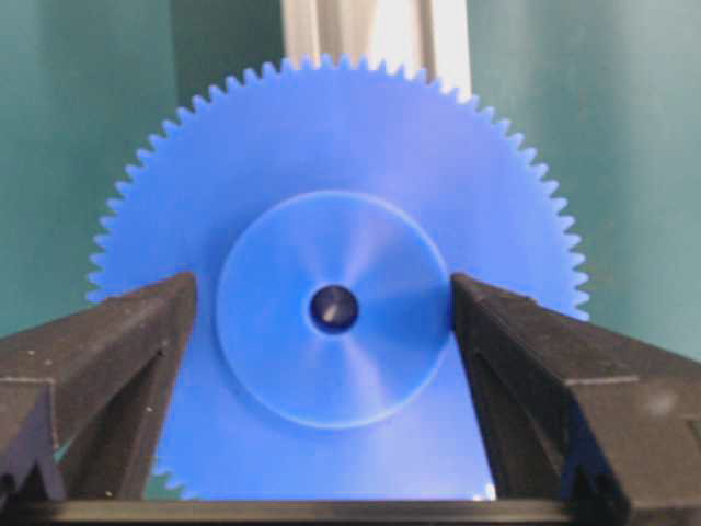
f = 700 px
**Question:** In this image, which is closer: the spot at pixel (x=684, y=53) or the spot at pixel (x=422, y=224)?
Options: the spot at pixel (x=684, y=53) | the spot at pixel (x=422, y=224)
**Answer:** the spot at pixel (x=422, y=224)

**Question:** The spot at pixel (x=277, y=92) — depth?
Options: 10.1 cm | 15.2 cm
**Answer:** 15.2 cm

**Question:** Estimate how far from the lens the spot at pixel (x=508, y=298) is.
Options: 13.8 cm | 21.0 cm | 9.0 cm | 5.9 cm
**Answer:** 13.8 cm

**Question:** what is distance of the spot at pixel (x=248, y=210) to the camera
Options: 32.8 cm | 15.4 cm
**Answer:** 15.4 cm

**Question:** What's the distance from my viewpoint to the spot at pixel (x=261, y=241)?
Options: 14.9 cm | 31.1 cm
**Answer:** 14.9 cm

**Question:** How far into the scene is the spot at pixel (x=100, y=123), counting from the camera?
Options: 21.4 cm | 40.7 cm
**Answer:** 21.4 cm

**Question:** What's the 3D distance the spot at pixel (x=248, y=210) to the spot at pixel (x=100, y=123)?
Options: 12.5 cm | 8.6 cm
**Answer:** 8.6 cm

